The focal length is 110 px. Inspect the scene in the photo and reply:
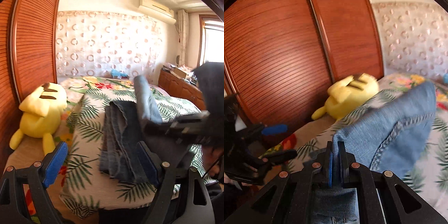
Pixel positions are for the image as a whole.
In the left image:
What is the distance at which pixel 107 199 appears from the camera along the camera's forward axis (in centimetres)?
13.5

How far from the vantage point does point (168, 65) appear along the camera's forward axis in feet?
6.358

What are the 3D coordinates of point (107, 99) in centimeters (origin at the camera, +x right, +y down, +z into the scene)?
(-1.8, -4.8, 41.7)

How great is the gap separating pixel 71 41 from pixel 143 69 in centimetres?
156.9

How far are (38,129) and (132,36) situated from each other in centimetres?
219.0

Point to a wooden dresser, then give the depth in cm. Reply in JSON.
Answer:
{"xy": [180, 86], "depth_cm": 161.9}

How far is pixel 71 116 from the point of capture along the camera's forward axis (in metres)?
0.579

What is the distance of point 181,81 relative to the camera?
1.580 meters

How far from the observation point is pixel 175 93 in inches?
69.45

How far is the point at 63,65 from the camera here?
1867 mm

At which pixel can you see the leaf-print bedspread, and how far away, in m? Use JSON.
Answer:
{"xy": [87, 121], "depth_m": 0.296}

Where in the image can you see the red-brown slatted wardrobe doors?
(1, 77)

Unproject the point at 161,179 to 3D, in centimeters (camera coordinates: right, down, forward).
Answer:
(3.7, 4.7, 5.8)

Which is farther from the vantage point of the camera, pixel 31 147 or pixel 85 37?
pixel 85 37

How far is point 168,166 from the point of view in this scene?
0.223 feet

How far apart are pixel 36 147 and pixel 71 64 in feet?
6.313

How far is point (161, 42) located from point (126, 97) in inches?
88.20

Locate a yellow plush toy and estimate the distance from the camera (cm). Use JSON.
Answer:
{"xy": [42, 114], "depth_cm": 37.7}

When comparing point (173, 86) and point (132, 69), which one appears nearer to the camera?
point (173, 86)

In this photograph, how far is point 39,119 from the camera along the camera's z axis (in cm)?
38.9

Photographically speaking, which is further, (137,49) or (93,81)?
(137,49)
